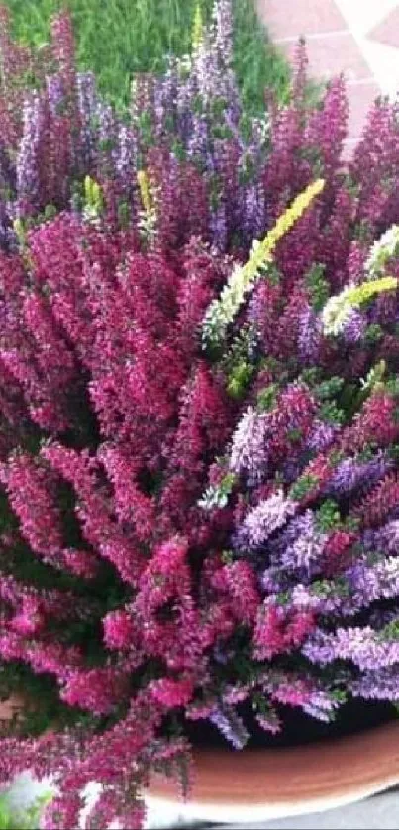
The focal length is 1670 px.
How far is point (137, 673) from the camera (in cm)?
126.5
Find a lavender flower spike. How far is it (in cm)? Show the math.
Position in the image: (265, 519)
Opposite edges: (239, 544), (289, 498)
Apparent span = √((289 − 239)² + (544 − 498)²) = 68 px
True span ≈ 5.0 cm
Depth = focal length × true span / apparent span = 1670 × 5.0 / 68 = 122.8 cm
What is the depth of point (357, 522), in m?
1.221
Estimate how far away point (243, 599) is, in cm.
121.4
